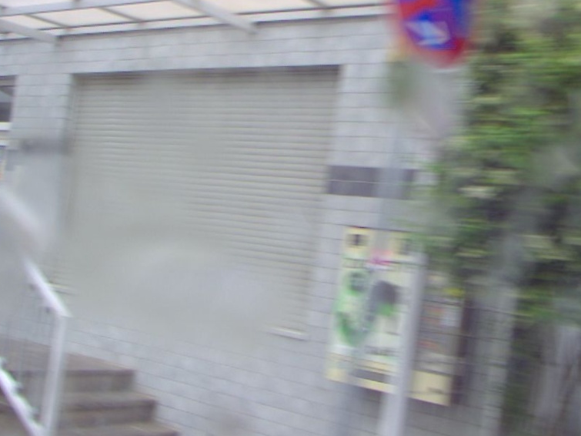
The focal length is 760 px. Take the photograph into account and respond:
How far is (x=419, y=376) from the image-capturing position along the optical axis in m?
3.73

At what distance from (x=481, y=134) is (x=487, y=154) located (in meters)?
0.20

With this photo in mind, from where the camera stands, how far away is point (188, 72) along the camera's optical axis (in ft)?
22.2

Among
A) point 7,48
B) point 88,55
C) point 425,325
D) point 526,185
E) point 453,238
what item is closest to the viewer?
point 526,185

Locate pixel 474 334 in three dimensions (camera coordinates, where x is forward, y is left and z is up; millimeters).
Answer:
(4721, -1179, -716)

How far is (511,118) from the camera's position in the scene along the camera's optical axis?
3.00 meters

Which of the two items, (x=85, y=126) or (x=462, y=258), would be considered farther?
(x=85, y=126)

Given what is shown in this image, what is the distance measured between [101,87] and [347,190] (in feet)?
10.1

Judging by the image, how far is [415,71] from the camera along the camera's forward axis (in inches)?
120

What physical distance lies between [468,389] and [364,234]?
1.21 m

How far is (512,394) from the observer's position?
4125mm

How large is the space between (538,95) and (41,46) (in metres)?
6.16

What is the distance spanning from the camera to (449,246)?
3.22 metres

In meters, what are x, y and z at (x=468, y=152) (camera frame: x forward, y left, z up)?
(3.06, -0.73, 0.26)

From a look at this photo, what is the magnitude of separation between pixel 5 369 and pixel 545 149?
13.6 feet

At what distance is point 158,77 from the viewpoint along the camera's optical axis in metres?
7.13

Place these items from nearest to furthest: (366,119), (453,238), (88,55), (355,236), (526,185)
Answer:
1. (526,185)
2. (453,238)
3. (355,236)
4. (366,119)
5. (88,55)

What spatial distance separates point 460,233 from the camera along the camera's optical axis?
3241 millimetres

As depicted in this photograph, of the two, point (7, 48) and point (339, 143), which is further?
point (7, 48)

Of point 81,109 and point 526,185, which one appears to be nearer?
point 526,185

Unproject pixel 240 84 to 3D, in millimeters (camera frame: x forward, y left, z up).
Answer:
(6477, 396, 1051)

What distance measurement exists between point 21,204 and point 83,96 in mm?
1207

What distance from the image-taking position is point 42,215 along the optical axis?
7.60 metres
